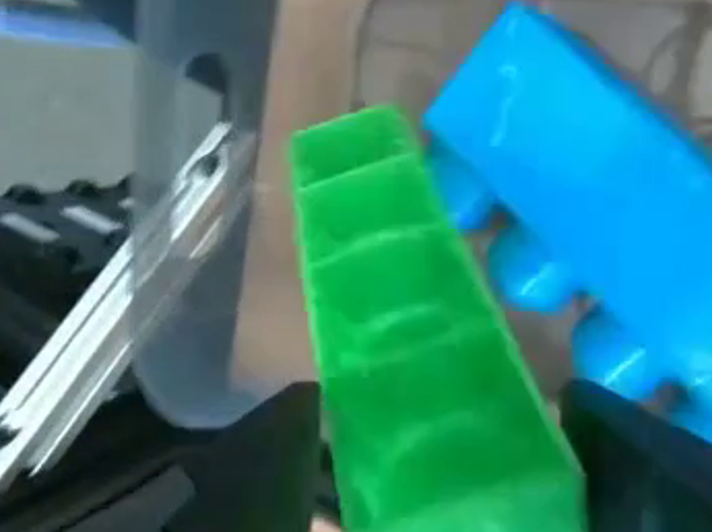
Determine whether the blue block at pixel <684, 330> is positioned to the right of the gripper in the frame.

Yes.

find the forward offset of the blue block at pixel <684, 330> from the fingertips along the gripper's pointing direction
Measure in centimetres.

~4.3 cm.

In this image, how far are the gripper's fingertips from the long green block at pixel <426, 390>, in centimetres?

~1.0 cm.

